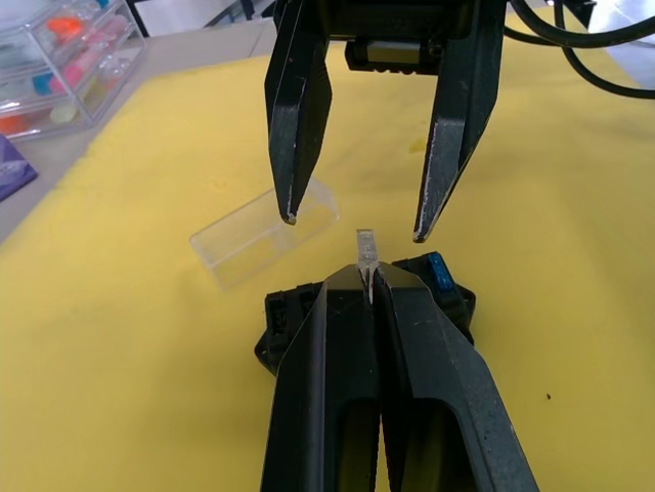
Query: What's the range from the camera to the grey fuse near (365, 250)?
(A) 57 mm
(B) 19 mm
(C) 33 mm
(D) 99 mm
Result: D
Query: Using depth, how far is the grey fuse near (365, 250) from the point at (84, 124)?
(A) 497 mm
(B) 1013 mm
Result: A
Query: Depth estimate for the point at (57, 131), please.
(A) 474 mm
(B) 217 mm
Result: A
Query: Judging from the image, how far is the point at (484, 78) from the point at (50, 196)?
(A) 249 mm
(B) 161 mm
(C) 104 mm
(D) 385 mm
Result: D
